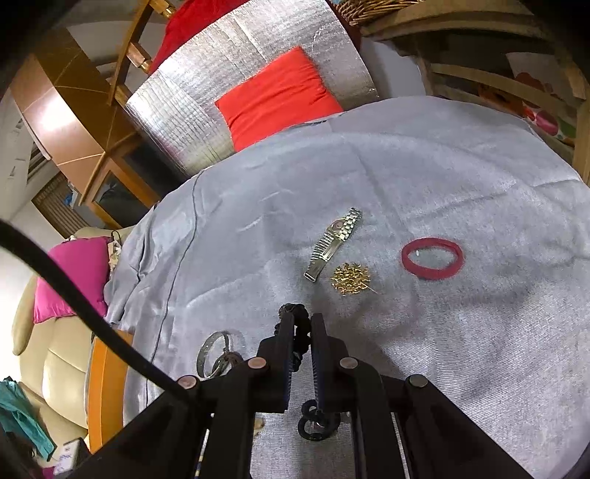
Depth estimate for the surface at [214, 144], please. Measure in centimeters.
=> 89.7
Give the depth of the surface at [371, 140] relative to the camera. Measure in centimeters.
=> 33.4
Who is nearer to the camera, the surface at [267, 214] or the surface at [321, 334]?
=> surface at [321, 334]
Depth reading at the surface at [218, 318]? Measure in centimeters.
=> 27.9
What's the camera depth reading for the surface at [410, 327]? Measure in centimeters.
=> 15.4
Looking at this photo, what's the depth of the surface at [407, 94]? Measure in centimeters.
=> 69.2
